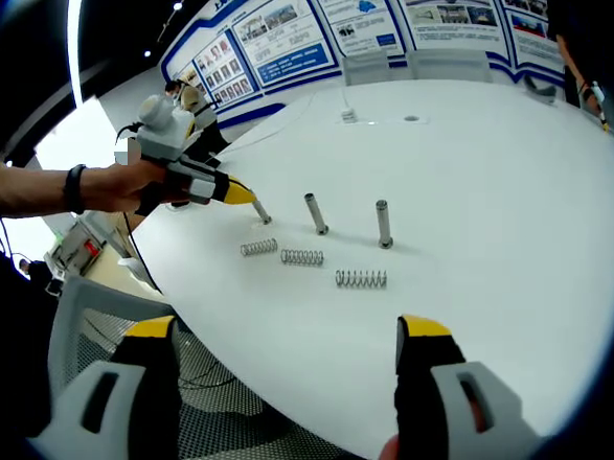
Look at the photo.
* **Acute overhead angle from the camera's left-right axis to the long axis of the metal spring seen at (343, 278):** 16°
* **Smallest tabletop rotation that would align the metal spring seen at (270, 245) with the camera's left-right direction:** 1°
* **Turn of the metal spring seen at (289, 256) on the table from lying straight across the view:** 15°
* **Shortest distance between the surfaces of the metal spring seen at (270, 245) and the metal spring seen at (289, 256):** 2 centimeters
